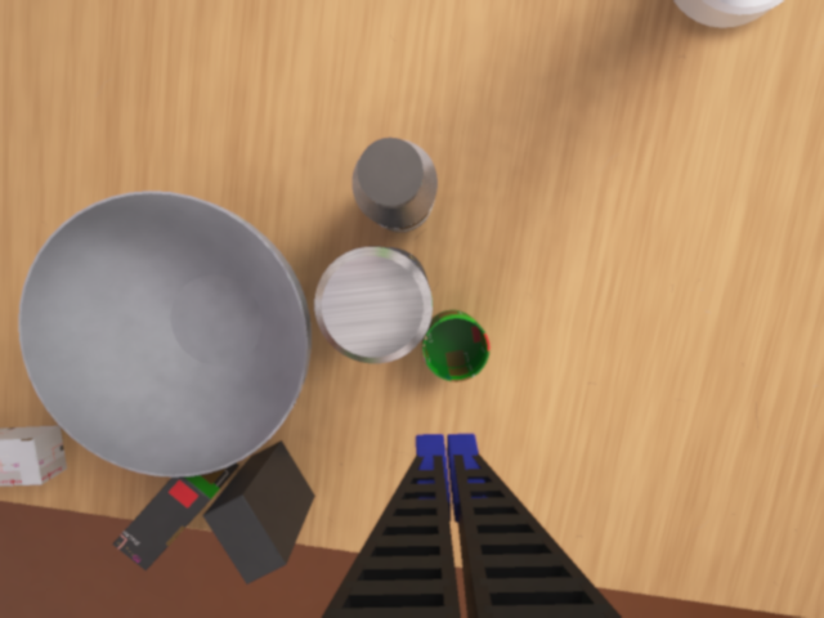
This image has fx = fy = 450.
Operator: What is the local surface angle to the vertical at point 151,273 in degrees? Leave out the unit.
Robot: 51
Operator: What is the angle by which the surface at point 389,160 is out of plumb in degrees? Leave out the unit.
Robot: 90
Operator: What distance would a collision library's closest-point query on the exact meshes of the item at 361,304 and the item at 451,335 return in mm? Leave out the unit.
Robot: 12
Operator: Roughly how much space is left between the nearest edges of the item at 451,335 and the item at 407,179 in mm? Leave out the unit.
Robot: 62
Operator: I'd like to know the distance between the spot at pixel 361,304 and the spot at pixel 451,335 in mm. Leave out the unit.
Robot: 143
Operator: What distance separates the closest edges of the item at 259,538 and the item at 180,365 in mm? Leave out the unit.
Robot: 18
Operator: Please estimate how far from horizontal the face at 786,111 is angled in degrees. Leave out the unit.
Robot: 0
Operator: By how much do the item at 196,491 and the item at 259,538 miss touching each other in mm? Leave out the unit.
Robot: 11
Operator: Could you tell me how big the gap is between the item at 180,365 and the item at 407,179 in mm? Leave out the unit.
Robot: 55
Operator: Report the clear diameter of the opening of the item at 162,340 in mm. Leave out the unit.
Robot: 168
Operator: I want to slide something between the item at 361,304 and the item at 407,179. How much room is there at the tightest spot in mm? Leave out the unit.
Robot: 11
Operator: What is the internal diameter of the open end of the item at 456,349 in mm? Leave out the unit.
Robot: 42
